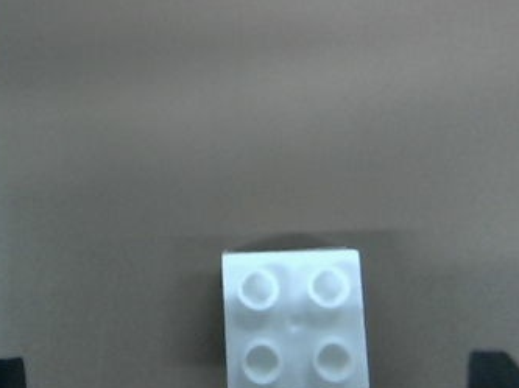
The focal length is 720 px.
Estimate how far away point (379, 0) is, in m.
0.197
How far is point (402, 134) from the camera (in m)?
0.190
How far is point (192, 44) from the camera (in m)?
0.198
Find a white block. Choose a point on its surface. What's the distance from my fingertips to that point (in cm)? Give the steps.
Where the fingertips would meet: at (242, 371), depth ≈ 16.0 cm
White block: at (295, 323), depth ≈ 16.6 cm
Ahead = object depth - fingertip depth = 16.6 - 16.0 = 0.6 cm
Right of the fingertips ≈ 1.3 cm
Down from the fingertips ≈ -0.9 cm
Straight-line distance = √(ahead² + right² + down²) = √(0.6² + 1.3² + (-0.9)²) = 1.7 cm
